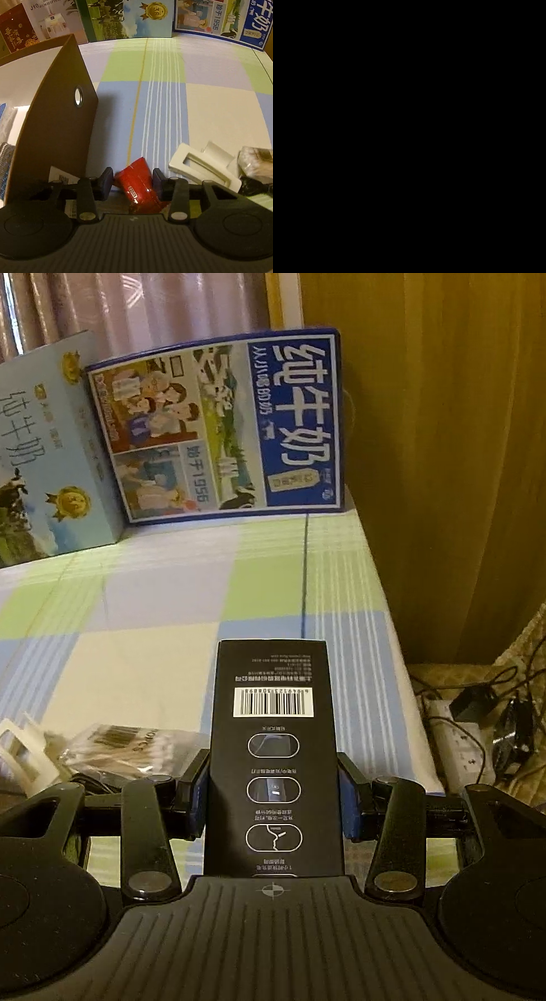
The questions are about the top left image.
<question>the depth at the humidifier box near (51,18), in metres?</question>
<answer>Estimated at 0.247 metres.</answer>
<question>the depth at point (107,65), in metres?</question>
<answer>Estimated at 0.279 metres.</answer>
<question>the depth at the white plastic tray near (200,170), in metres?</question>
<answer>Estimated at 0.159 metres.</answer>
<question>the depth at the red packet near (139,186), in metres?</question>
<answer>Estimated at 0.144 metres.</answer>
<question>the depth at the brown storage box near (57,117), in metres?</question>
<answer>Estimated at 0.120 metres.</answer>
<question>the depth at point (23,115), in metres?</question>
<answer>Estimated at 0.235 metres.</answer>
